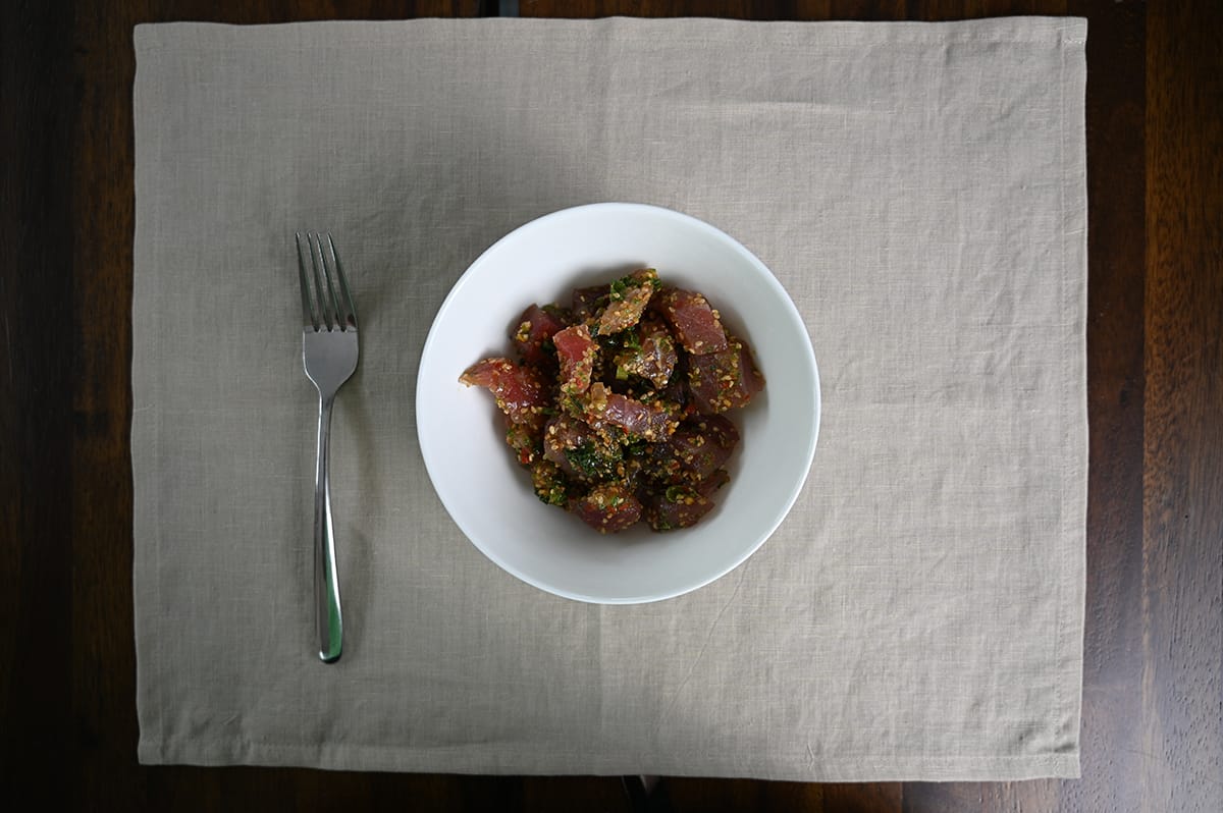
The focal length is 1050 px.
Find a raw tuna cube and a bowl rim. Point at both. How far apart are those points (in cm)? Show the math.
Raw tuna cube: at (626, 415), depth: about 43.7 cm
Bowl rim: at (763, 275), depth: about 43.6 cm
Gap across the image: about 8.1 cm
Depth gap = 43.7 - 43.6 = 0.1 cm
Total distance = sqrt(gap across the image^2 + depth gap^2) = sqrt(8.1^2 + 0.1^2) = 8.1 cm
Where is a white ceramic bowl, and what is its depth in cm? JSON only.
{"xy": [508, 485], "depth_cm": 46.6}
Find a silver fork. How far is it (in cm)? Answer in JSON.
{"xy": [329, 378], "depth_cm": 51.2}
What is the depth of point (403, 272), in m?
0.519
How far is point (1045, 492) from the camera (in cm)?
52.5
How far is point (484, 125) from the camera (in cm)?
52.4
